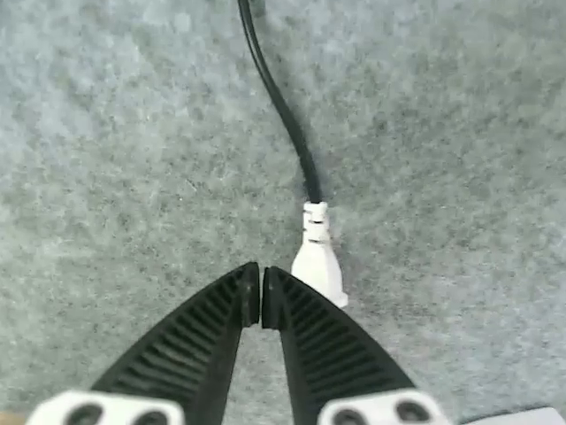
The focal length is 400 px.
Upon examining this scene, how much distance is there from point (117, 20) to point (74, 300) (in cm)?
11.1

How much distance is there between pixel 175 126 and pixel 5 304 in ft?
0.355

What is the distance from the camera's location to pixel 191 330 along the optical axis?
9.6 cm

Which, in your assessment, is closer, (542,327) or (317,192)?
(317,192)

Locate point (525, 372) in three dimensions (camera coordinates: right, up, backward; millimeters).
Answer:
(110, -75, -189)

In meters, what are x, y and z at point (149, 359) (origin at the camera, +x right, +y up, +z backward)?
(-0.031, -0.031, -0.086)

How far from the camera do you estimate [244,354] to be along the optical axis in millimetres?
181

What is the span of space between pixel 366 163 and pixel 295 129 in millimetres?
29

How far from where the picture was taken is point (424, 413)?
75 millimetres

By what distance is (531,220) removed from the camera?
157 mm

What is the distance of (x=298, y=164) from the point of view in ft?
0.481

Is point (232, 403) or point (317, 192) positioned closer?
point (317, 192)

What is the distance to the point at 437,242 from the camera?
0.526ft

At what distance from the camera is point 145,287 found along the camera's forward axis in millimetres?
166

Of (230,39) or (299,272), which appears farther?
(299,272)

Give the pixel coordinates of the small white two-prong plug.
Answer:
[318, 266]

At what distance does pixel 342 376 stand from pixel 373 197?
0.264ft

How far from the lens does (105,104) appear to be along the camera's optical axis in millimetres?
137
